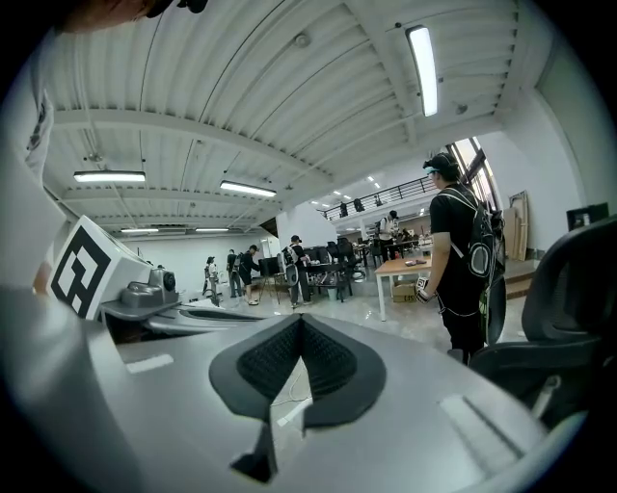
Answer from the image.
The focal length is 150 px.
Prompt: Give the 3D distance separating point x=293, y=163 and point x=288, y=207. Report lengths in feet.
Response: 6.7 feet

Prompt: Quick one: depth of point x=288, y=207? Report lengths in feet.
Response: 14.5 feet

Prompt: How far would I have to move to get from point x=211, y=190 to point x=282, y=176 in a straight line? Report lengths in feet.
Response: 5.5 feet

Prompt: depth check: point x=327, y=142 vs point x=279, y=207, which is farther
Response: point x=279, y=207

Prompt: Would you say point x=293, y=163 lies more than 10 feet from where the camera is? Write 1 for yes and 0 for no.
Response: 0

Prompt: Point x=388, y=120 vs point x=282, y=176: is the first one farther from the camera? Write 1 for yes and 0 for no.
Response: 0

